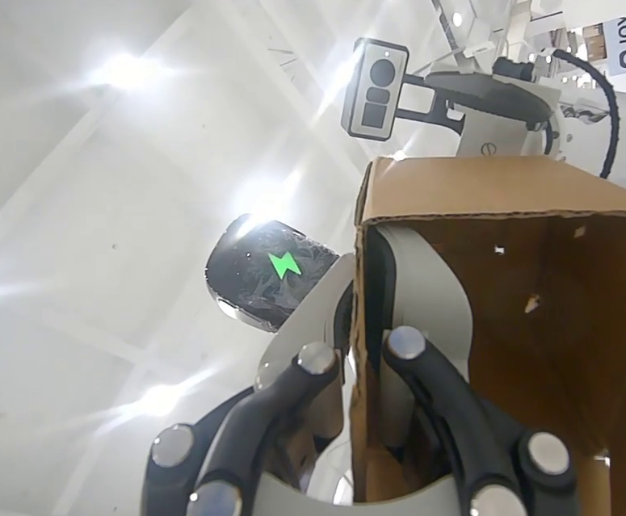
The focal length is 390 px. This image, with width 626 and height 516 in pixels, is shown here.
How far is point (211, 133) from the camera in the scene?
345.9cm

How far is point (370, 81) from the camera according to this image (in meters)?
0.27

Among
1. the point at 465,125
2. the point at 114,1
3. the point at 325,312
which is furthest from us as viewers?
the point at 114,1

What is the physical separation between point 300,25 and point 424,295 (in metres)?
4.40

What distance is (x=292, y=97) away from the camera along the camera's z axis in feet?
12.47

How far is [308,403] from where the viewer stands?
81mm

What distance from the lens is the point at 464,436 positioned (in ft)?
0.21

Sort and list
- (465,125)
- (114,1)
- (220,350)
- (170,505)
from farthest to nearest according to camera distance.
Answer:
(220,350)
(114,1)
(465,125)
(170,505)

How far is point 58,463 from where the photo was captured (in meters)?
3.27

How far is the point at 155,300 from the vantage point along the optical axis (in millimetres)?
3430

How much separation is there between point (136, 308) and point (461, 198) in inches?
142.37

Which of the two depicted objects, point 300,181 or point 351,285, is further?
point 300,181

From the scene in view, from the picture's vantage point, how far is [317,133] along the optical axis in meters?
4.01

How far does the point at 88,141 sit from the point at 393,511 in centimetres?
353.7

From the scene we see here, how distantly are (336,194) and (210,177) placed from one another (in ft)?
4.54

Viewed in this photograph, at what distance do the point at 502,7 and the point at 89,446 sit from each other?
7.75 meters

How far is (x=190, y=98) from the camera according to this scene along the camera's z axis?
3323 millimetres

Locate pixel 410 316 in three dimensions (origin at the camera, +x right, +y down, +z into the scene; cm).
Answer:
(2.4, 1.3, 9.1)

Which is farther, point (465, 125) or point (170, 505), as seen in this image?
point (465, 125)

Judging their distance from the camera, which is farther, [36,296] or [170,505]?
[36,296]

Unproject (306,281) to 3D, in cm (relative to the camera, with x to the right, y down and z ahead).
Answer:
(-0.3, 3.0, 55.0)

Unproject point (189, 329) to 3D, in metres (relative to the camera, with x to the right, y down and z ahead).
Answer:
(-1.092, 0.636, 3.602)

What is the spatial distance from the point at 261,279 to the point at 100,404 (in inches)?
138.29
